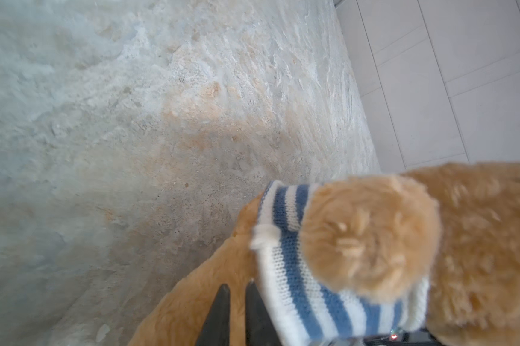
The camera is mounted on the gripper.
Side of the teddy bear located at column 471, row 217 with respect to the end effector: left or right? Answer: Right for the teddy bear located at column 471, row 217.
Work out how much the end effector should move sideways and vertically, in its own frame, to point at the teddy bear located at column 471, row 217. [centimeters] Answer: You'd move 11.6cm to the right and 2.8cm up.
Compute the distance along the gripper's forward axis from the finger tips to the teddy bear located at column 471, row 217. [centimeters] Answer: 1.7cm from the fingertips.
